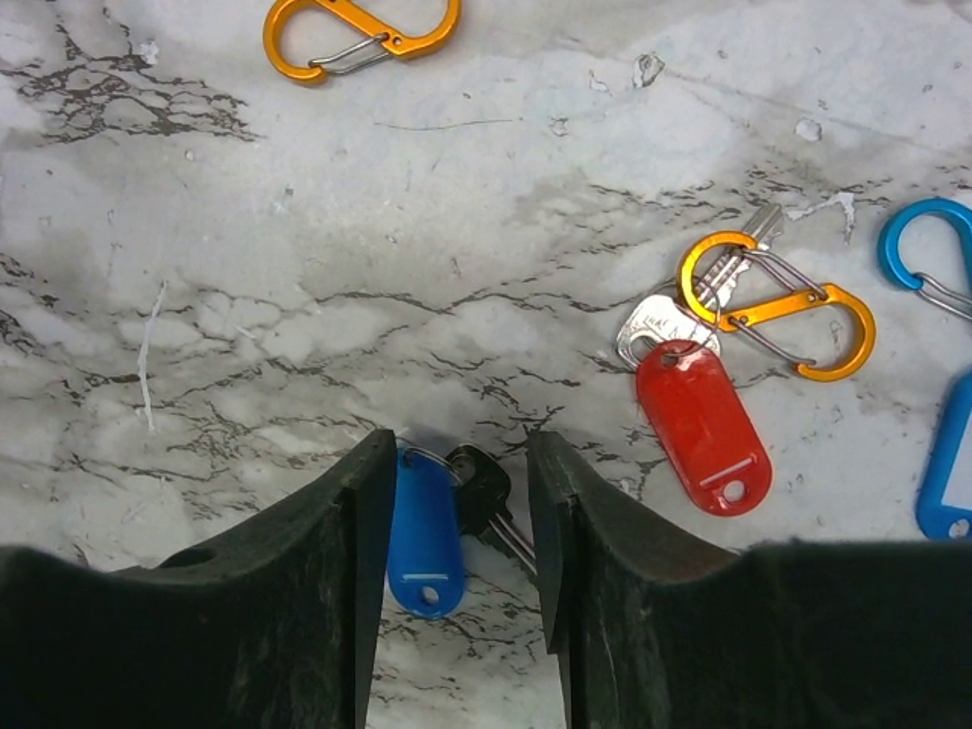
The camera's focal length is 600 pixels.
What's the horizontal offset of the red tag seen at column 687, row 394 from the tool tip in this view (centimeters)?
5.6 centimeters right
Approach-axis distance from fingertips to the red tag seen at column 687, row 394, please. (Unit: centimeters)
0.8 centimeters
